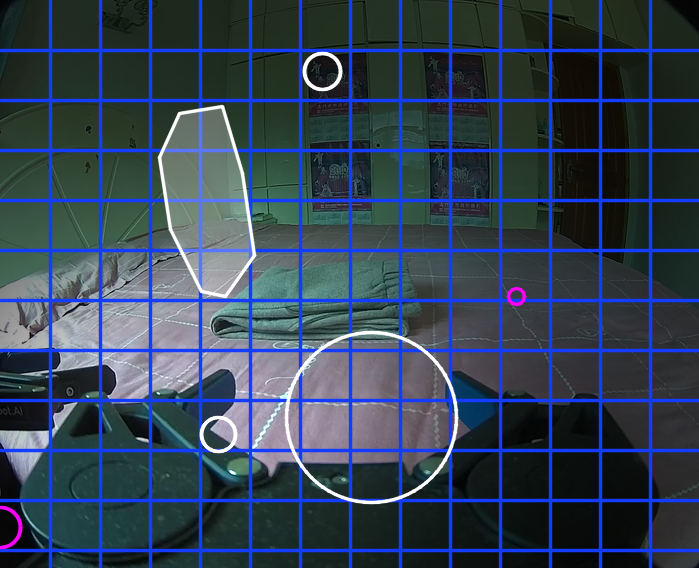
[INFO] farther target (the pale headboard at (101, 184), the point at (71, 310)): pale headboard at (101, 184)
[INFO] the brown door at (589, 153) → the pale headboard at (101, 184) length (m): 3.13
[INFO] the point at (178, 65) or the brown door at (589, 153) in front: point at (178, 65)
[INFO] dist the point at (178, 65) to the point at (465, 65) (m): 1.69
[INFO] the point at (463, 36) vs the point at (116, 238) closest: point at (116, 238)
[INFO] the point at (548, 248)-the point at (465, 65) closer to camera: point at (548, 248)
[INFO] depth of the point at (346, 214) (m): 2.01
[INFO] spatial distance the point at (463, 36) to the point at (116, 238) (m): 2.23
